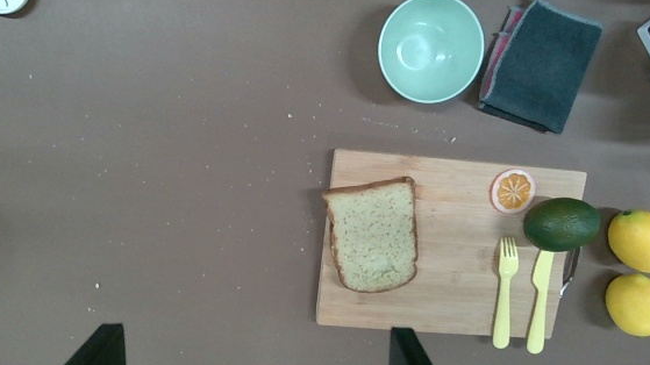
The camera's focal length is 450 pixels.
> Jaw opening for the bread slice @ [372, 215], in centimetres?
about 10.6 cm
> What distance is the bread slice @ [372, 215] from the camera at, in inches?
about 21.9 in
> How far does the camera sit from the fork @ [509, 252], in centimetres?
about 58.0 cm
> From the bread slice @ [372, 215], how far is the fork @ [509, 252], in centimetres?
about 19.1 cm
